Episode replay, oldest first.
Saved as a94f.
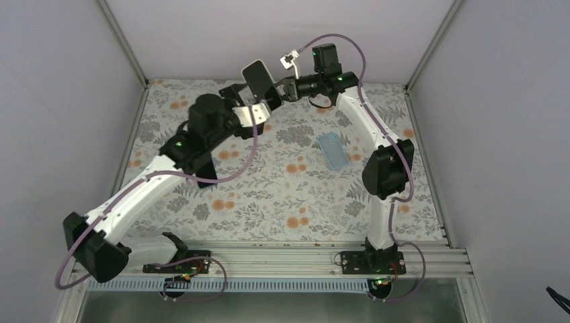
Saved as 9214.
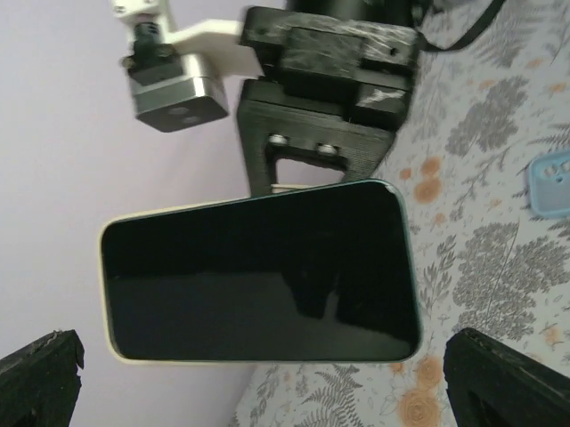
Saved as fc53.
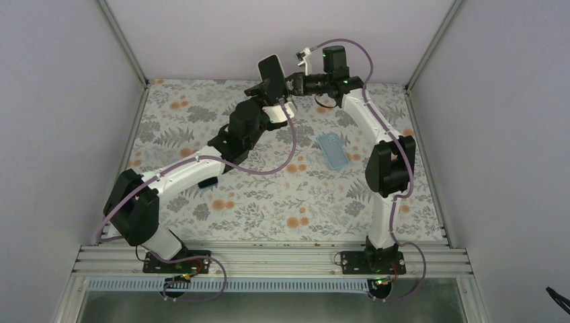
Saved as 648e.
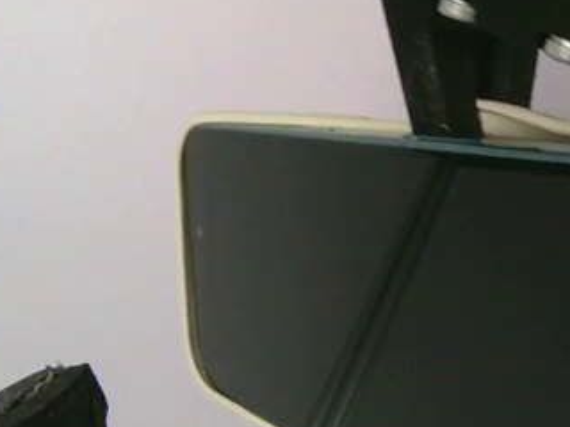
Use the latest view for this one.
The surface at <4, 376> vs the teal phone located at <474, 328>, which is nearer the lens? That would be the teal phone located at <474, 328>.
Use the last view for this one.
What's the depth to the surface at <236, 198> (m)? About 0.186 meters from the camera.
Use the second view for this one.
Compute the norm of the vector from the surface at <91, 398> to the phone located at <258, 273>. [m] Close to 0.439 meters.
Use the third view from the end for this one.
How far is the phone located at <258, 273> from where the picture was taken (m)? Depth: 0.165 meters.
